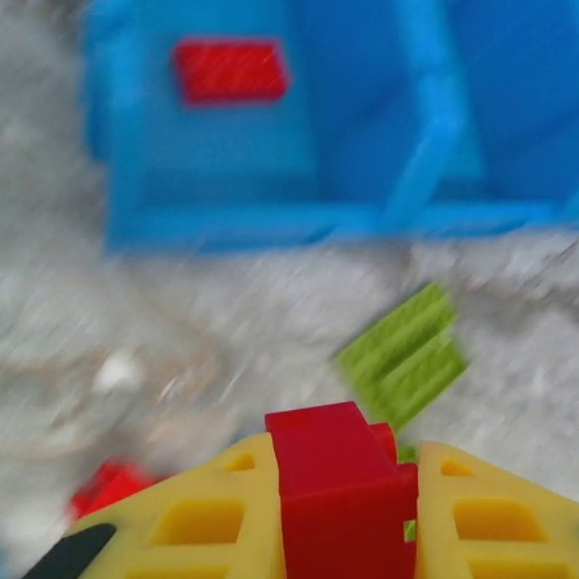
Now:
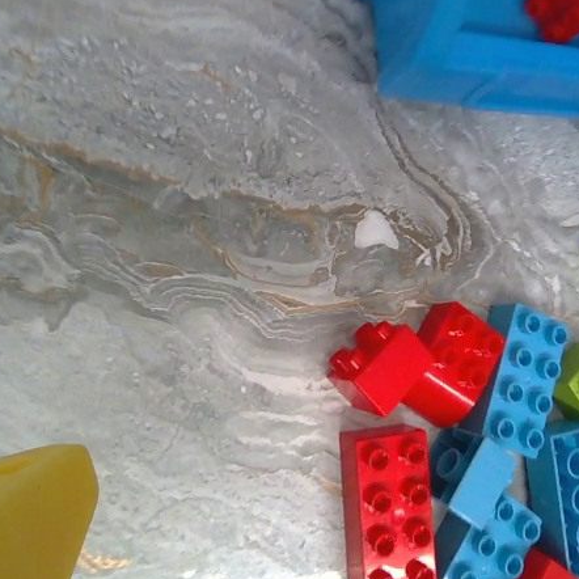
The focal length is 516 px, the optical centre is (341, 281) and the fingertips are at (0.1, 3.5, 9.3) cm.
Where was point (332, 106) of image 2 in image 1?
[67, 267]
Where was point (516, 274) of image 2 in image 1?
[265, 389]
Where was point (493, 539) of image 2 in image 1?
out of view
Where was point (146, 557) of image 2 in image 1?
out of view
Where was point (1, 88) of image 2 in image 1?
out of view
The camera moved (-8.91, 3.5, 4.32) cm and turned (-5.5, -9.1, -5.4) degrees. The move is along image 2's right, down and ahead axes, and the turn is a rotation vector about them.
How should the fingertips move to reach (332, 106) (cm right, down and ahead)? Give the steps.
In image 1: (67, 267)
Lens distortion: small
Without the rotation = (67, 267) rotated by (5.5, 9.1, 5.4) degrees = (167, 199)
Parallax in x = 167 - 332 = -165 px
Pixels from centre = 167 - 341 = -174 px
Depth = (focal length * move right - pixels from centre * move ahead) / parallax = (516 * (-8.91) - (-174) * 4.32) / (-165) = (-4597.56 - (-751.68)) / (-165) = -3845.88 / (-165) = 23.3 cm
Right of the camera = (x - centre x) * depth / focal length = (332 - 341) * 23.3 / 516 = -0.4 cm
Down from the camera = (y - centre y) * depth / focal length = (106 - 281) * 23.3 / 516 = -7.9 cm
Offset = (right, down, depth) - fingertips = (-0.4, -7.9, 23.3) - (0.1, 3.5, 9.3) = (-0.5, -11.4, 14.0) cm
Between the fingers? no
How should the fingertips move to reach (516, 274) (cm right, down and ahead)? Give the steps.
In image 1: (265, 389)
Lens distortion: small
Without the rotation = (265, 389) rotated by (5.5, 9.1, 5.4) degrees = (341, 334)
Parallax in x = 341 - 516 = -175 px
Pixels from centre = 341 - 341 = 0 px
Depth = (focal length * move right - pixels from centre * move ahead) / parallax = (516 * (-8.91) - 0 * 4.32) / (-175) = (-4597.56 - 0) / (-175) = -4597.56 / (-175) = 26.3 cm
Right of the camera = (x - centre x) * depth / focal length = (516 - 341) * 26.3 / 516 = 8.9 cm
Down from the camera = (y - centre y) * depth / focal length = (274 - 281) * 26.3 / 516 = -0.4 cm
Offset = (right, down, depth) - fingertips = (8.9, -0.4, 26.3) - (0.1, 3.5, 9.3) = (8.8, -3.9, 17.0) cm
Between the fingers? no
